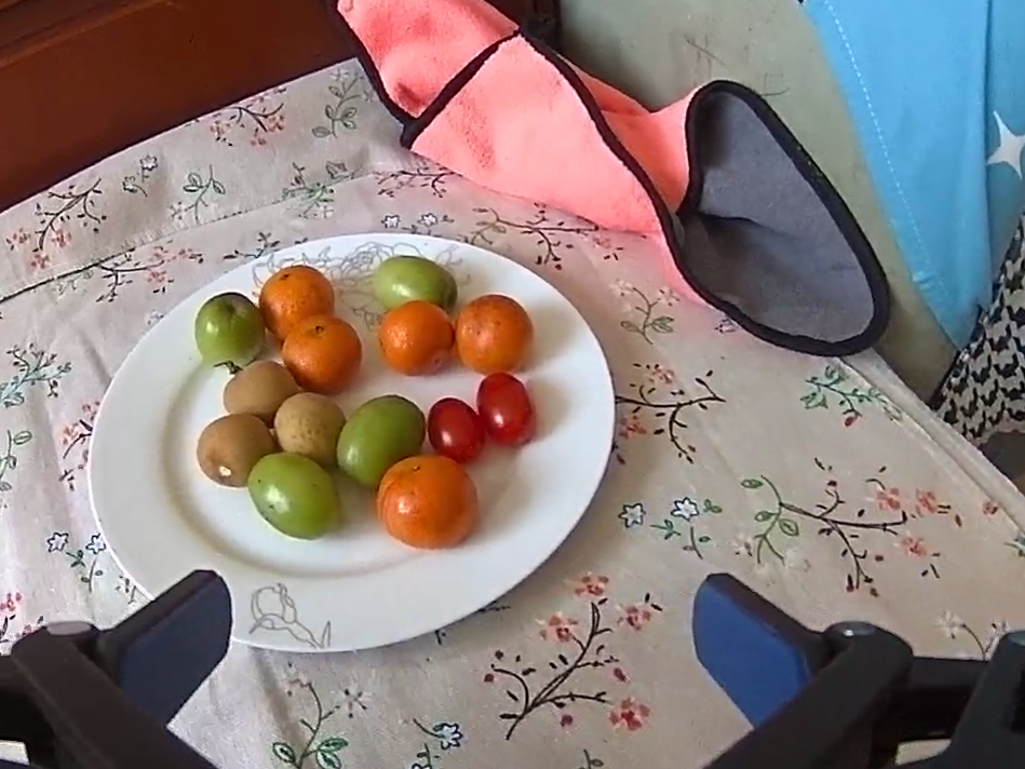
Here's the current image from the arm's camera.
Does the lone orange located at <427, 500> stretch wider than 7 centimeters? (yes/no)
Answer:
no
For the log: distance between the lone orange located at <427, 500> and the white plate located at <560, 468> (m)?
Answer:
roughly 0.053 meters
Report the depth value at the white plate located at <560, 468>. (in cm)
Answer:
Approximately 28.0 centimeters.
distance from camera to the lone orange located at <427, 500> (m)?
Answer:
It's about 0.253 meters away.
